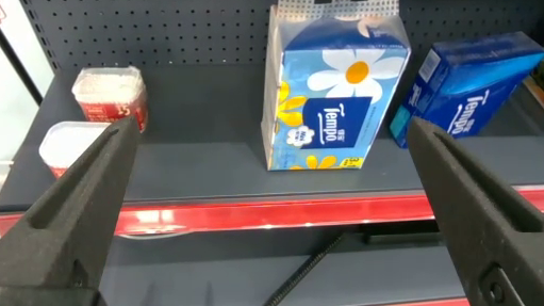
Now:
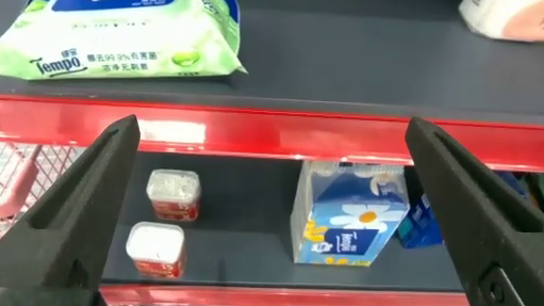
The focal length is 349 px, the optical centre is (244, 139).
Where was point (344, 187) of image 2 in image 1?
[323, 30]
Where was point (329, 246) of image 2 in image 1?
[310, 134]
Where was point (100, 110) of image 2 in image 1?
out of view
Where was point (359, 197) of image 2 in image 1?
[344, 41]
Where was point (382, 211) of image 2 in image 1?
[376, 60]
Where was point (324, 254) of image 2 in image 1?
[304, 149]
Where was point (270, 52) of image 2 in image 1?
out of view
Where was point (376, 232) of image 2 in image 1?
[368, 103]
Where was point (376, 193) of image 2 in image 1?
[366, 35]
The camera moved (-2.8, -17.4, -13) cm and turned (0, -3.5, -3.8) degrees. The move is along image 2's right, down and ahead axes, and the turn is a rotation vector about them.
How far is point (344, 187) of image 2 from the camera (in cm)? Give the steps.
Match in image 1: (323, 30)
Lens distortion: small
Without the rotation = (323, 30) rotated by (0, 3.5, 3.8) degrees = (353, 34)
Disparity in y = 34 − 187 = -153 px
Pixels from centre = 34 − 139 = -105 px
Depth = (focal length × move down − pixels from centre × move ahead) / disparity = (349 × (-17.4) − (-105) × (-13)) / (-153) = (-6072.6 − 1365) / (-153) = -7437.6 / (-153) = 48.6 cm
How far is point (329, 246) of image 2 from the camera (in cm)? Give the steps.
Match in image 1: (310, 134)
Lens distortion: small
Without the rotation = (310, 134) rotated by (0, 3.5, 3.8) degrees = (333, 139)
Disparity in y = 139 − 246 = -107 px
Pixels from centre = 139 − 139 = 0 px
Depth = (focal length × move down − pixels from centre × move ahead) / disparity = (349 × (-17.4) − 0 × (-13)) / (-107) = (-6072.6 − 0) / (-107) = -6072.6 / (-107) = 56.8 cm
